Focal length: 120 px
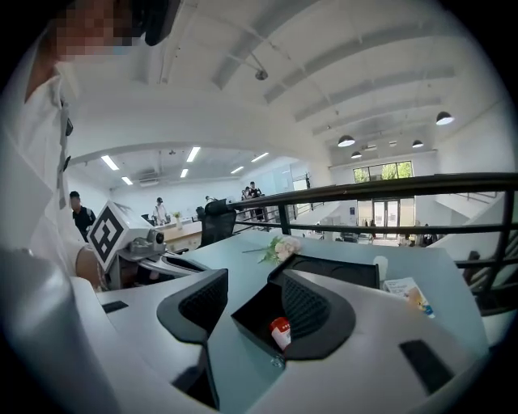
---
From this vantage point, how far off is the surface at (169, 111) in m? 1.4 m
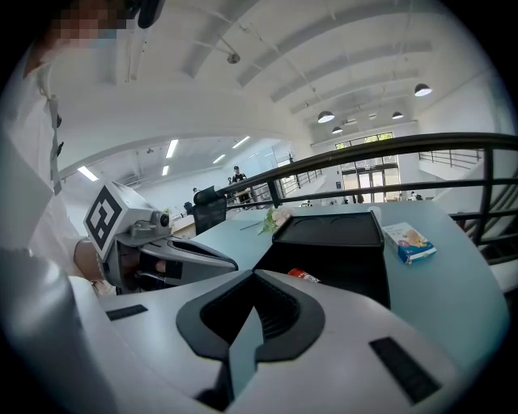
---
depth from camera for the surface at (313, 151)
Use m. 5.3 m
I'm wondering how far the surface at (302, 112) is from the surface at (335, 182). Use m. 3.4 m
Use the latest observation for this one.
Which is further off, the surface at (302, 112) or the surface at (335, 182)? The surface at (335, 182)
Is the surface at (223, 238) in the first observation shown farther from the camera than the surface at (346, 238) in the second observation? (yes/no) Yes
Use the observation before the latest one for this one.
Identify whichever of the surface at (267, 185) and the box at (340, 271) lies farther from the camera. The surface at (267, 185)
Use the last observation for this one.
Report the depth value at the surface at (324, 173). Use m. 5.3 m
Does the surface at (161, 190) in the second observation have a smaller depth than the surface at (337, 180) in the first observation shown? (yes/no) Yes
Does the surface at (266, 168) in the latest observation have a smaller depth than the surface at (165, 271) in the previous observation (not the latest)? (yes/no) No
